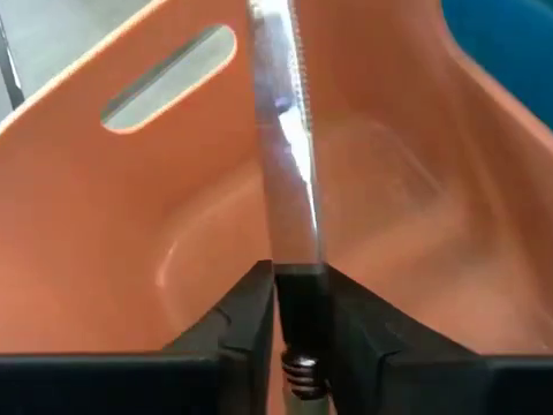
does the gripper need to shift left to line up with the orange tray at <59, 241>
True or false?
true
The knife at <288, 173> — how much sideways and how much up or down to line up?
It needs 0.3 cm left and 3.4 cm up.
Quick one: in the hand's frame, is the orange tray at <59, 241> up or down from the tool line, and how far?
0.3 cm up.
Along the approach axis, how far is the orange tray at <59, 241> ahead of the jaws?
Around 1.8 cm forward.
